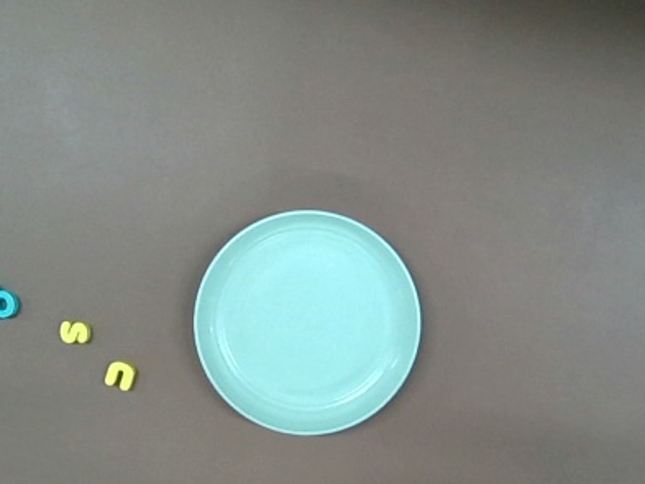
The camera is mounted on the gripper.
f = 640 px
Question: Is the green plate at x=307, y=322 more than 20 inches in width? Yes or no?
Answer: no

